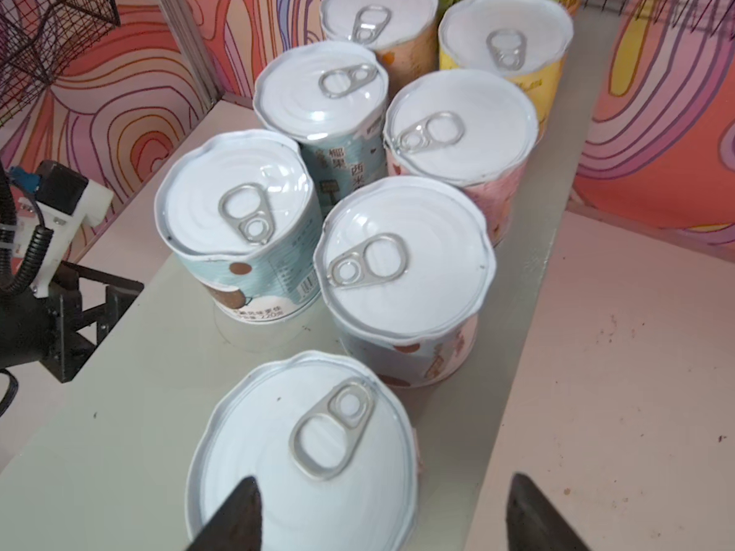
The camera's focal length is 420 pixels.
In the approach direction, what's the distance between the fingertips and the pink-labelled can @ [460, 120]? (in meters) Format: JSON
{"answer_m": 0.155}
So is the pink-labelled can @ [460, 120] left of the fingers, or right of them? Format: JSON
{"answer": "right"}
